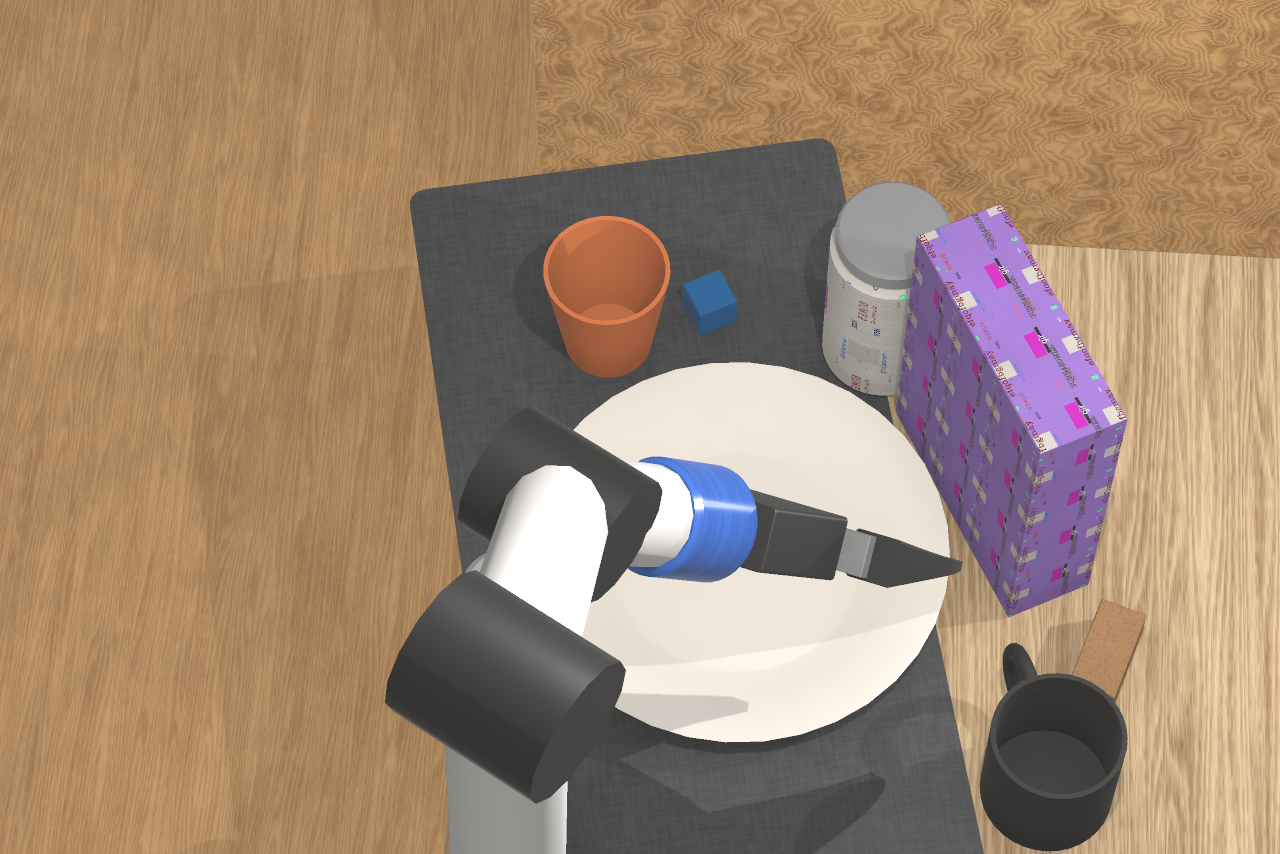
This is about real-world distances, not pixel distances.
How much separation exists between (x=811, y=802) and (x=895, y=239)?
0.345m

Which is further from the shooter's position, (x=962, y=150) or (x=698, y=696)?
(x=962, y=150)

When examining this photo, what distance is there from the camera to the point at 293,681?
3.158 meters

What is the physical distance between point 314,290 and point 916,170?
2.531 feet

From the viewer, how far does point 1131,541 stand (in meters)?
2.276

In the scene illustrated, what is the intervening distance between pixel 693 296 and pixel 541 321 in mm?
102

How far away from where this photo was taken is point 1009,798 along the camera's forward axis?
2135mm

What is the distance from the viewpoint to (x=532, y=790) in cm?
137.2

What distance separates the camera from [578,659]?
1.371m

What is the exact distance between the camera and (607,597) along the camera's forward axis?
7.382 ft

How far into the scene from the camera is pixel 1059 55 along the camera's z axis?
2.626 meters

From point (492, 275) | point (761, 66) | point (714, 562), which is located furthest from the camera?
point (761, 66)

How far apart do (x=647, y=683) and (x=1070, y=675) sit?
25.9 centimetres

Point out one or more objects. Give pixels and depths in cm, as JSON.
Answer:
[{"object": "box", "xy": [1007, 409], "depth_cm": 209.0}]

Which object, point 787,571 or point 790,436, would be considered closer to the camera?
point 787,571

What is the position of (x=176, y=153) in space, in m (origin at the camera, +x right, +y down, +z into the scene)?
(-0.436, -0.257, 3.420)

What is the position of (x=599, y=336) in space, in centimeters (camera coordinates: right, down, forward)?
(-2.5, -5.6, 226.9)

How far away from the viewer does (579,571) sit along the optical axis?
1.496 metres
